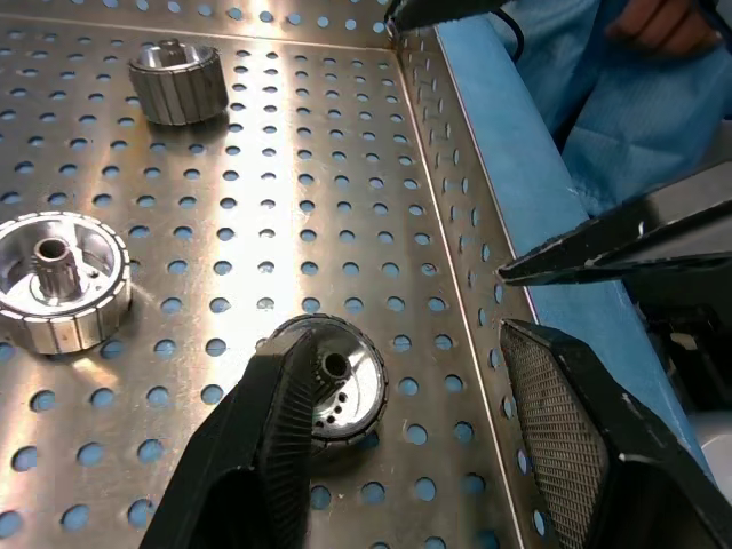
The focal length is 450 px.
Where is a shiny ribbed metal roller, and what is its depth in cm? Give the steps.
Pixel: (176, 77)
Edges: (135, 91), (222, 71)
Size in the image = sqrt((222 - 135)^2 + (91 - 71)^2) = 89 px
True size ≈ 3.6 cm
Distance = focal length * true size / size in the image = 450 * 3.6 / 89 = 18.2 cm
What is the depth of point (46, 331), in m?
0.12
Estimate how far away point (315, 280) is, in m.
0.16
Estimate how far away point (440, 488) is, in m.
0.13
